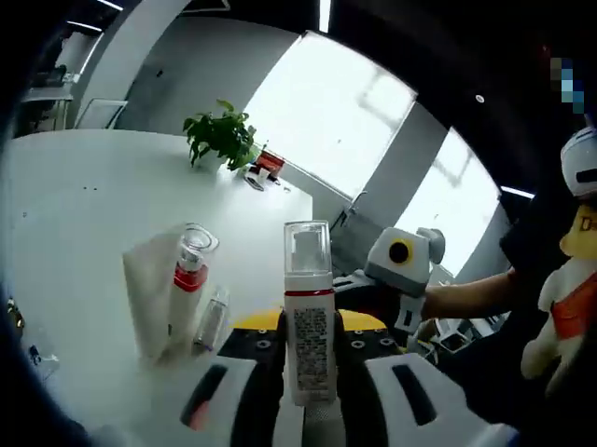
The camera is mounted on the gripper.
Is the white tube at column 149, row 289 more remote from the camera than the surface at column 202, row 174? Write 1 for yes and 0 for no.
0
What's the depth of the white pump bottle at column 309, row 317 in this frame in centimetres? Round it. Say it as you would aloud.
ten centimetres
the potted plant at column 222, row 136 further than 38 centimetres from cam
Write 1 for yes and 0 for no.
1
